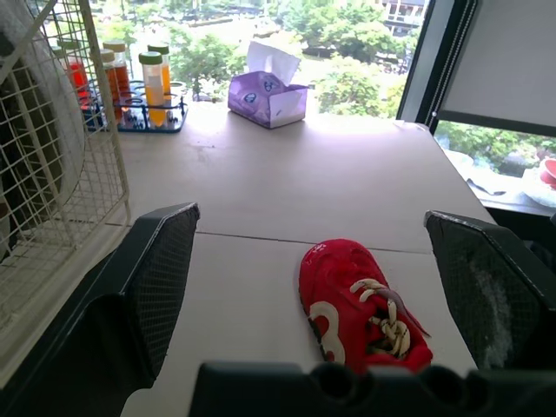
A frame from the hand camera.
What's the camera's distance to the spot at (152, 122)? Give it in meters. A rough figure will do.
Roughly 0.57 m from the viewpoint.

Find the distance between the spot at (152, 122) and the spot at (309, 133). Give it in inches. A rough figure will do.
Close to 11 in.

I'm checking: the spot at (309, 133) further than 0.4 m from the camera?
yes

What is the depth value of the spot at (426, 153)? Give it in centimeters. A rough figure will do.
The depth is 61 cm.

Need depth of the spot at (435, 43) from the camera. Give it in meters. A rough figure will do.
Approximately 0.82 m.

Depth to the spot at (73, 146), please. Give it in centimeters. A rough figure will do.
It's about 27 cm away.

